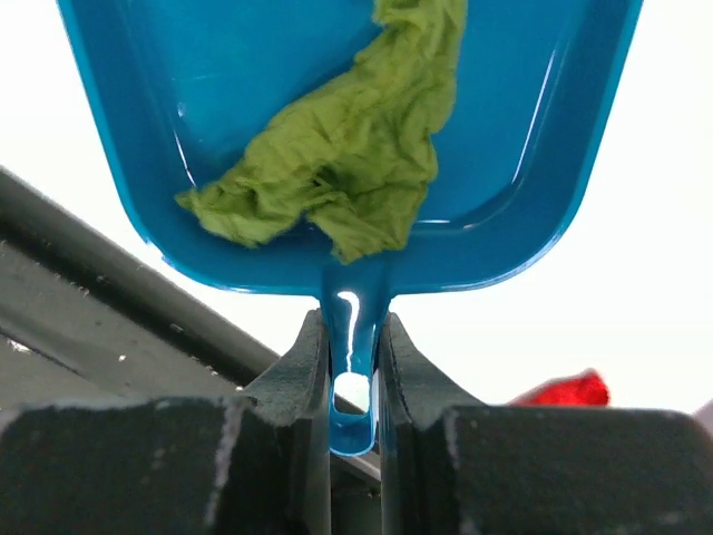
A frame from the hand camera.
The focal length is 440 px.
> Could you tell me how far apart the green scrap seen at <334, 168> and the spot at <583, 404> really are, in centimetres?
39.1 centimetres
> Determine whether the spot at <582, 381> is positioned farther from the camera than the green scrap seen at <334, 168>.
yes
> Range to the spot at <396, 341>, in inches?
4.4 inches
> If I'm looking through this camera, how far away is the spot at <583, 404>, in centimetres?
40.8 centimetres
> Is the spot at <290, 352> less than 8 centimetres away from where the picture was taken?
no
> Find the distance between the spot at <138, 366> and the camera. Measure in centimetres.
32.9 centimetres
